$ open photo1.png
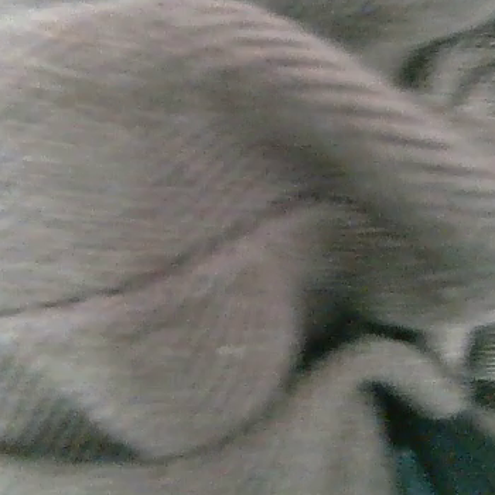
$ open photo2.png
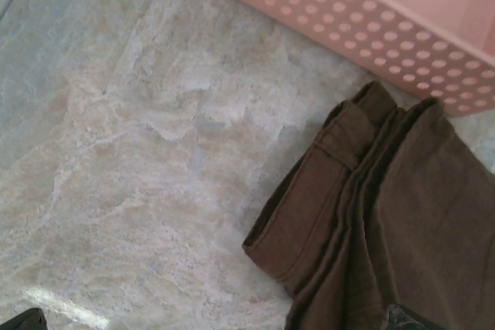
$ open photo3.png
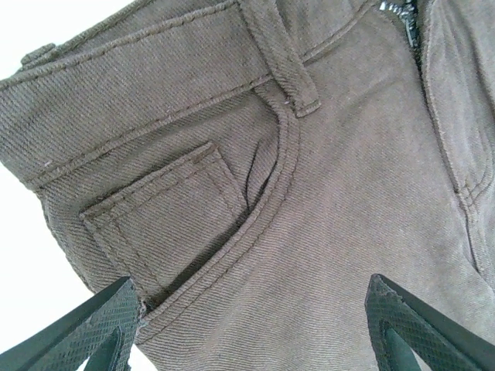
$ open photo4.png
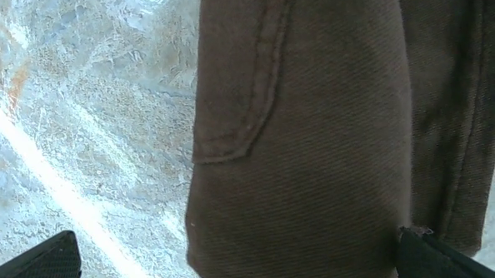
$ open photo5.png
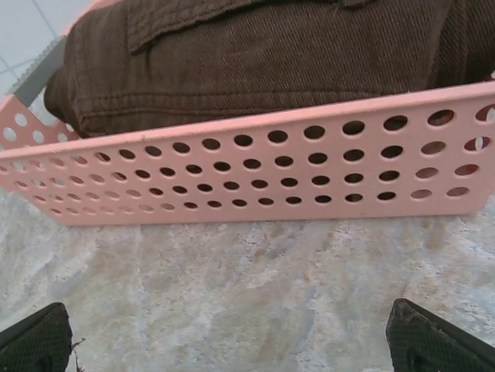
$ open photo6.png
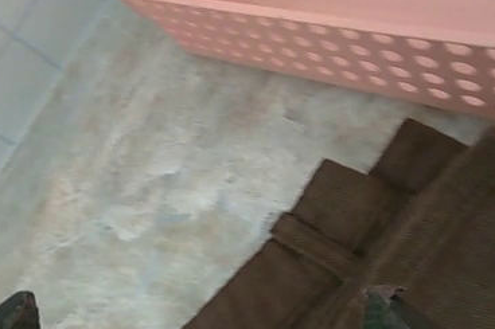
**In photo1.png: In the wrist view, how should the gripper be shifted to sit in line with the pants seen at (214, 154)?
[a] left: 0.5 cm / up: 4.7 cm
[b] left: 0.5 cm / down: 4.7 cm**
[a]

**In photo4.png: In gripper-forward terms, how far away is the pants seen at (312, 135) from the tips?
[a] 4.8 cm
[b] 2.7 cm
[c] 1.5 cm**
[c]

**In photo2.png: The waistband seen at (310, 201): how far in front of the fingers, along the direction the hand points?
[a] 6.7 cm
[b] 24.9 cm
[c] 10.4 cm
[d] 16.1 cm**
[d]

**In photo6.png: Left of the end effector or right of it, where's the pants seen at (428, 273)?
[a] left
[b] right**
[b]

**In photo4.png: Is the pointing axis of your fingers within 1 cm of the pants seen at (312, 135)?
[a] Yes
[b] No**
[b]

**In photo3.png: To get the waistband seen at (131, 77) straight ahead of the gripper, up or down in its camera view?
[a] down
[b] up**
[b]

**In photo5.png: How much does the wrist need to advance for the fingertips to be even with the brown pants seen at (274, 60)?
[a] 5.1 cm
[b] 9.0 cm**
[b]

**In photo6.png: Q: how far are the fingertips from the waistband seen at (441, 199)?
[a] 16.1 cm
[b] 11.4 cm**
[a]

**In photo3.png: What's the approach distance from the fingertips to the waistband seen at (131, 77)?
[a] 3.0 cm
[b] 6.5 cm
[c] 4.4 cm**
[c]

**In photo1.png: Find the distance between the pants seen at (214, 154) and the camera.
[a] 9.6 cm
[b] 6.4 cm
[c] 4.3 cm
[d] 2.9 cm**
[b]

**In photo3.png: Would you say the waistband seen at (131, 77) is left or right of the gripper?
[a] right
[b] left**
[b]

